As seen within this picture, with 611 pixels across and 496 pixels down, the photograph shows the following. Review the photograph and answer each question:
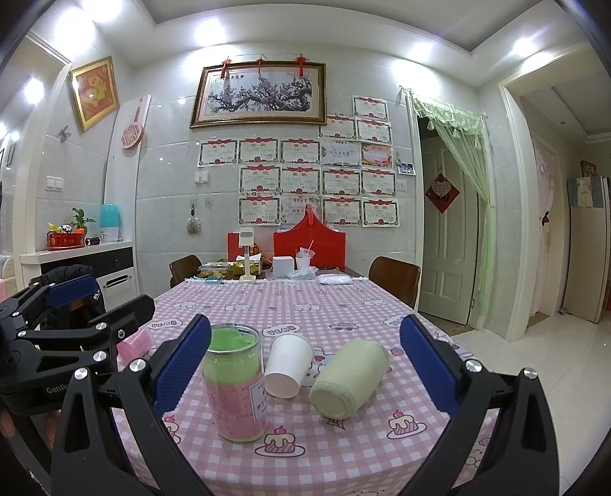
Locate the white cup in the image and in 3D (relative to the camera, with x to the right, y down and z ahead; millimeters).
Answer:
(288, 364), at (-21, 157, 294)

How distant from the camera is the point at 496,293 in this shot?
162.3cm

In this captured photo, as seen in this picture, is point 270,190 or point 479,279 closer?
point 270,190

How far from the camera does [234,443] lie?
0.190 meters

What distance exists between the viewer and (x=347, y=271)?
124.6 centimetres

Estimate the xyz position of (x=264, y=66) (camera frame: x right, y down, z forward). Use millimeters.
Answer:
(-296, -1350, 1341)

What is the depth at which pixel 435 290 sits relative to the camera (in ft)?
7.326

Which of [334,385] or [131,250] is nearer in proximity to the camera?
[334,385]

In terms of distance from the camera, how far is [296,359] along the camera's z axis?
0.308 metres

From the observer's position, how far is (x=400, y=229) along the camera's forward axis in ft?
5.130

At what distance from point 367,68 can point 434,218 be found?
1620 millimetres

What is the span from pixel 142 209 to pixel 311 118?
4.409 feet

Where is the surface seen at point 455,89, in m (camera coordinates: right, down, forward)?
(1.421, -1.506, 1.484)

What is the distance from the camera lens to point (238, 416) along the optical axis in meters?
0.188

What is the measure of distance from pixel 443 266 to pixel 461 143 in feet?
4.078

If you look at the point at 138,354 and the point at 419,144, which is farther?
the point at 419,144

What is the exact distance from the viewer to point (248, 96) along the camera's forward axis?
136.4 centimetres

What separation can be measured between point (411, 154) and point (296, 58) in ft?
3.741
